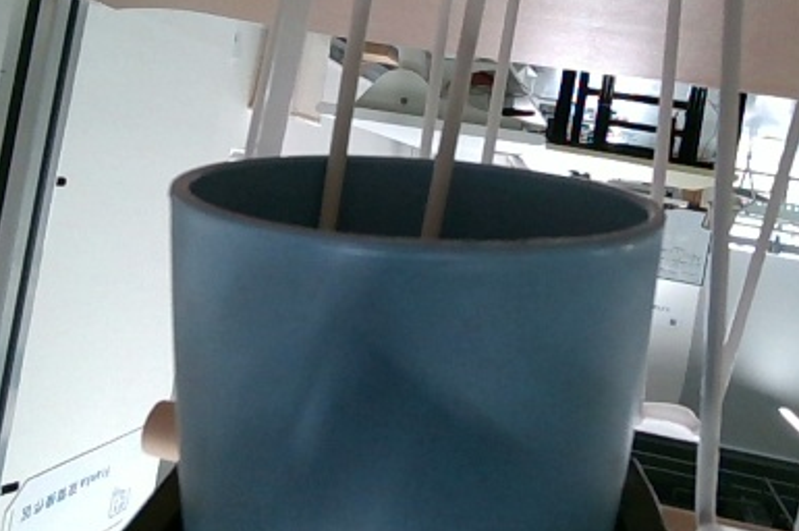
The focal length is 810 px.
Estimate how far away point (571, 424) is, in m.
0.10
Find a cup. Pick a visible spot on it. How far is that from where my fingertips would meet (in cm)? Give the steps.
Where the fingertips would meet: pixel (410, 483), depth ~ 16.4 cm
Cup: pixel (414, 420), depth ~ 9.4 cm
Forward = object depth - fingertip depth = 9.4 - 16.4 = -7.0 cm
Right of the fingertips ~ 0.5 cm
Down from the fingertips ~ -3.4 cm
Straight-line distance = sqrt(forward**2 + right**2 + down**2) = sqrt((-7.0)**2 + 0.5**2 + (-3.4)**2) = 7.8 cm
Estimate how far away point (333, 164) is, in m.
0.15
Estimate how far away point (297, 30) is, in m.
0.20
